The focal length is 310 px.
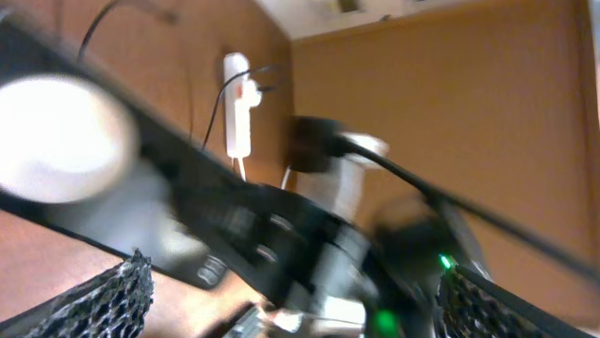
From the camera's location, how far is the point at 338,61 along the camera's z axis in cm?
93.3

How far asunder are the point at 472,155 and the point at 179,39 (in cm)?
73.4

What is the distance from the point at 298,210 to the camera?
0.578 ft

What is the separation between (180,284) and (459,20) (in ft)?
2.998

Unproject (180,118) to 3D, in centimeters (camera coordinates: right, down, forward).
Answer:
(-18.0, -7.7, 46.6)

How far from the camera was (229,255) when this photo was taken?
164mm

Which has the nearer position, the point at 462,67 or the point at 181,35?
the point at 181,35

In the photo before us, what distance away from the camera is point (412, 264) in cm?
19.7

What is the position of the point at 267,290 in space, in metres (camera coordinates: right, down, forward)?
(-0.018, 0.067, 0.170)

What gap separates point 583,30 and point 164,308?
41.43 inches

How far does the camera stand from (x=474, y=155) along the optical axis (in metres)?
0.799

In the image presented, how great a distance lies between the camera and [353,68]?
0.916 meters

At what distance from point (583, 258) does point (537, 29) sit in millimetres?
567

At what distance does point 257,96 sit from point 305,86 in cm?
35.9

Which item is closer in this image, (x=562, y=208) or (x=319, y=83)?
(x=562, y=208)

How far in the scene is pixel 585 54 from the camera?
717 millimetres

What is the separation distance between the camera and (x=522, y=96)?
0.763 meters

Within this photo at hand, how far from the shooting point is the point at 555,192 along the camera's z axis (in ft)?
2.412

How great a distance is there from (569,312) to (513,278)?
0.438 ft

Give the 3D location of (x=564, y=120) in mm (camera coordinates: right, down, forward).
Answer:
(636, -118, 731)

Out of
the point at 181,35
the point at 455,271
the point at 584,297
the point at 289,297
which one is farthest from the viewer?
the point at 584,297

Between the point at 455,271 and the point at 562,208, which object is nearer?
the point at 455,271

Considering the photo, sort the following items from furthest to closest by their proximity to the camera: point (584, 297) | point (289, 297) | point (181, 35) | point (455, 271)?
point (584, 297), point (181, 35), point (289, 297), point (455, 271)
